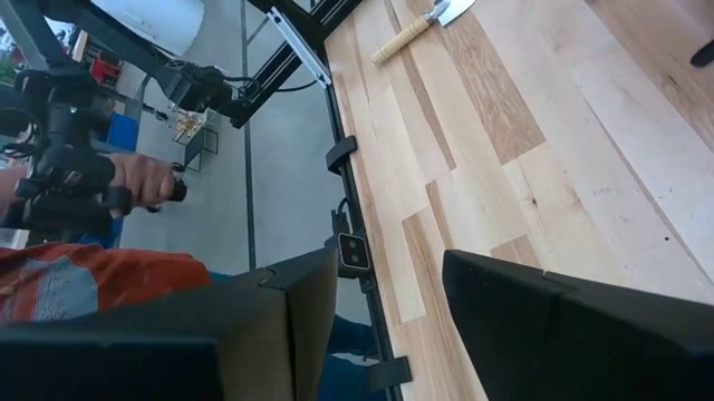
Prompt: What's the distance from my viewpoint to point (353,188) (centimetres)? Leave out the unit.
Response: 50.2

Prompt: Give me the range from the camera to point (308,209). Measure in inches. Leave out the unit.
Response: 76.8

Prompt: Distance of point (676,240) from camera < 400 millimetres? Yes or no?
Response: Yes

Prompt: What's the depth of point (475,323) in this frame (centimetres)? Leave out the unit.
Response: 8.9

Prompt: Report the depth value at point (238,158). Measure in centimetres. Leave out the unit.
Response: 268.9

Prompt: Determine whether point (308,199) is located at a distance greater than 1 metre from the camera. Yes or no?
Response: Yes

